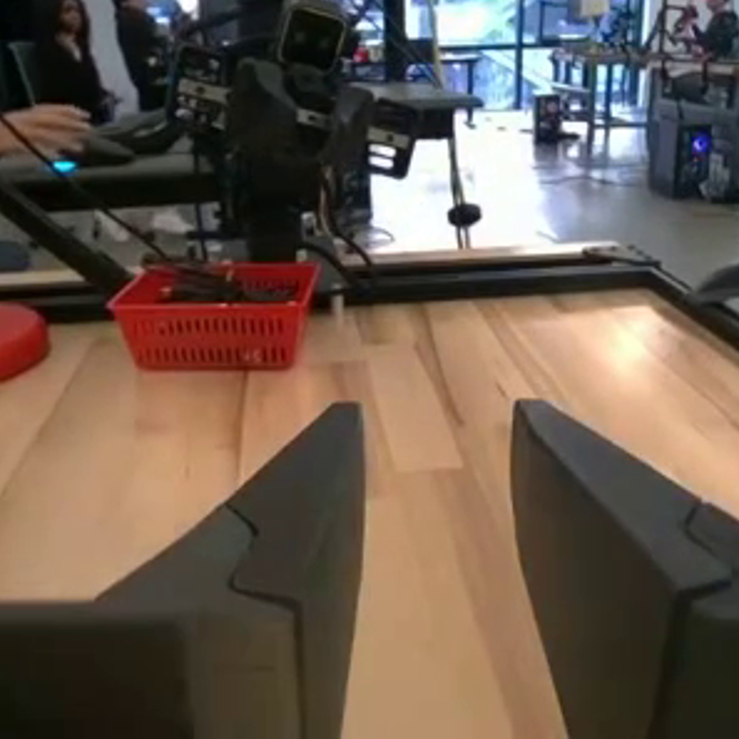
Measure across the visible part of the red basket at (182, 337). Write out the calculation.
True span ≈ 14.1 cm
Edges: (115, 317), (304, 317)
Span in the image = 304 - 115 = 189 px
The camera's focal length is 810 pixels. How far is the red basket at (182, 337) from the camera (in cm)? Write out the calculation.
Distance = focal length × true span / span in the image = 810 × 14.1 / 189 = 60.4 cm
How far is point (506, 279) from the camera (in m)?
0.783
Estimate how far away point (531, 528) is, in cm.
9.5
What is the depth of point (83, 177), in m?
1.168
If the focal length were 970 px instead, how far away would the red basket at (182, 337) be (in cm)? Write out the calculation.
Distance = focal length × true span / span in the image = 970 × 14.1 / 189 = 72.4 cm
